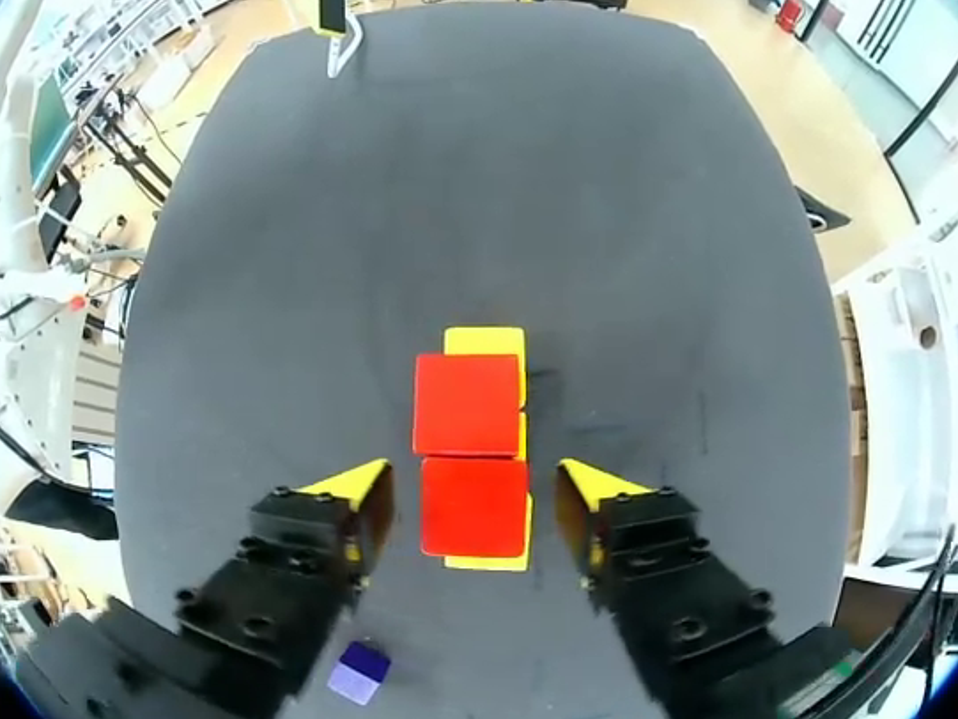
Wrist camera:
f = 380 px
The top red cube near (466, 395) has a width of 0.030m.
